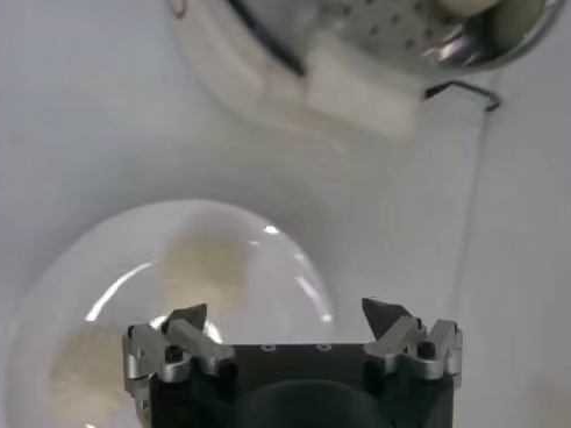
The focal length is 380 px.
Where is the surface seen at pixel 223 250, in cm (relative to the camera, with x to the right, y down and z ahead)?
(-6.6, 3.9, 40.3)

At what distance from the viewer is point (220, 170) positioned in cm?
40.8

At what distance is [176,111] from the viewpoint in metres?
0.390

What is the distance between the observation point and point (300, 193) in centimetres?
44.8

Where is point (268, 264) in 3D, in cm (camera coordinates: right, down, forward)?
(-2.0, 5.6, 42.1)

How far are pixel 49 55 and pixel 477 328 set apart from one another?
1.935ft

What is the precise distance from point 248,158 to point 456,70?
0.706ft

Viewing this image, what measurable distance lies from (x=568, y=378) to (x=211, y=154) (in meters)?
0.456

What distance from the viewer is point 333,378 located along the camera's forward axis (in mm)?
140

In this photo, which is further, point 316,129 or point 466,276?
point 466,276

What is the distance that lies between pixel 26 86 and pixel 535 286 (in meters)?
0.592

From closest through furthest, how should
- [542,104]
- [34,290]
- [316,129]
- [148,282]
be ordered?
[34,290], [148,282], [316,129], [542,104]

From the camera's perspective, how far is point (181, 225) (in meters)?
0.383

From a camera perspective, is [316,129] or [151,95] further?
[316,129]

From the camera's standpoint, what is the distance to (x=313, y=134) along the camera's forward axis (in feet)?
1.496

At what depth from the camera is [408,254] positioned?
20.24 inches

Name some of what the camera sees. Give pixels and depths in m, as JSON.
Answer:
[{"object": "plate", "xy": [47, 314], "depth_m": 0.331}, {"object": "pale bun", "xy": [202, 266], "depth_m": 0.393}]

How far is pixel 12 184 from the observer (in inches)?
12.87
